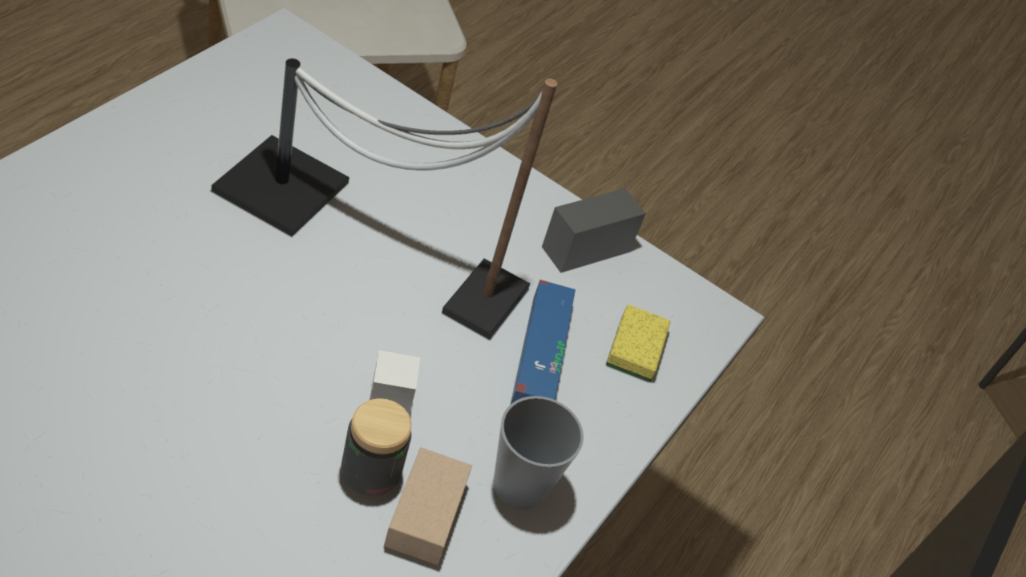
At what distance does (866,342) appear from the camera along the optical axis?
2.561 metres

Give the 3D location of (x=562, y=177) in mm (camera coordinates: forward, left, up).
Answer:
(2709, -114, 258)

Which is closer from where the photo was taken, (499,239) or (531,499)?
(531,499)

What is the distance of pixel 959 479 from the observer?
7.729ft

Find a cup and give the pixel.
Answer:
(539,442)

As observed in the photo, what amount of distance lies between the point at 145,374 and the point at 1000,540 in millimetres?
945

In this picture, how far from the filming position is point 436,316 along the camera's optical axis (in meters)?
1.438

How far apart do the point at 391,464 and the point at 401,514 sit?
0.052 m

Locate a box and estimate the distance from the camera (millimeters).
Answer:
(544,342), 1398 millimeters

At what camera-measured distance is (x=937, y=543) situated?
4.939ft

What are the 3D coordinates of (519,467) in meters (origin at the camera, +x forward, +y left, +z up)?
(1.209, -0.007, -0.186)

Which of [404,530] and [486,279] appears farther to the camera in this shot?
[486,279]

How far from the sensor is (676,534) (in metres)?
2.123

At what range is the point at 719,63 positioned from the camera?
3156mm

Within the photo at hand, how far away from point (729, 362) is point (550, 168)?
4.253ft

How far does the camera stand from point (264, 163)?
152.9cm

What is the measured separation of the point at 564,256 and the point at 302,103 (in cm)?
44.5

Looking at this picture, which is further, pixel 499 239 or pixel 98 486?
pixel 499 239

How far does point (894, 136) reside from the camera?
3.105 meters
